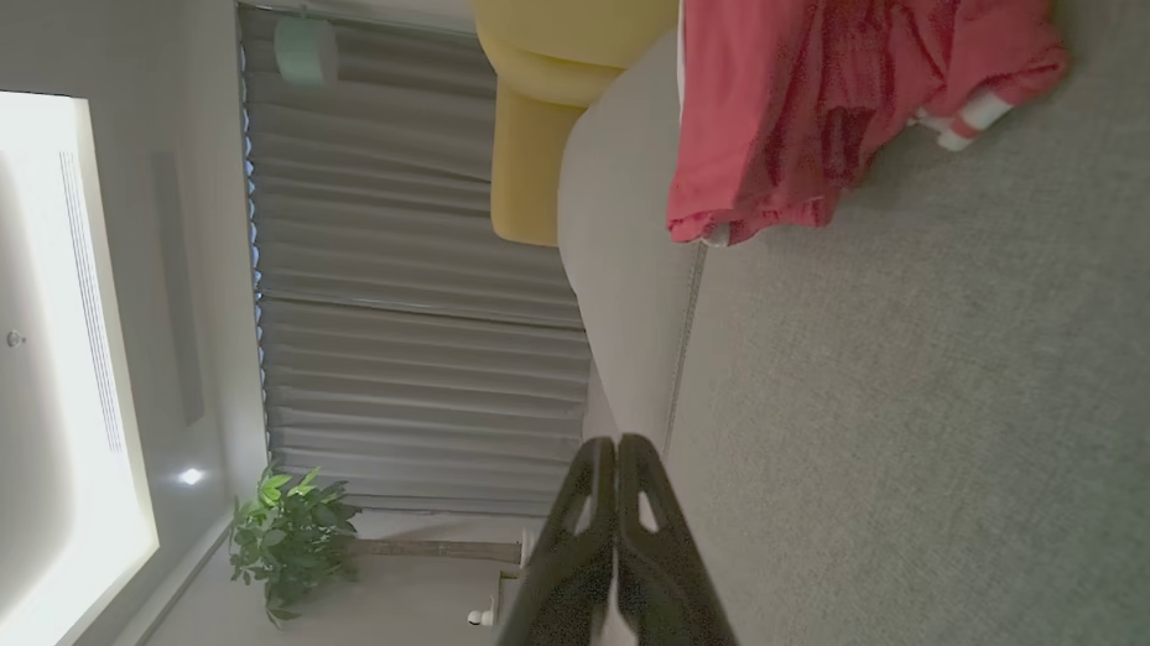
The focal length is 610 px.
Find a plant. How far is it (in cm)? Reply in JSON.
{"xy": [292, 529], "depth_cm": 328.6}
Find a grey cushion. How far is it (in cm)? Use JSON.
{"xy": [634, 272], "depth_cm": 70.8}
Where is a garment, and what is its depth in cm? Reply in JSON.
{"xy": [864, 15], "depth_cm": 16.0}
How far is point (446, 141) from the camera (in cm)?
342.7
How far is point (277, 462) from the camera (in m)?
4.034
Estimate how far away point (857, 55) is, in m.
0.160
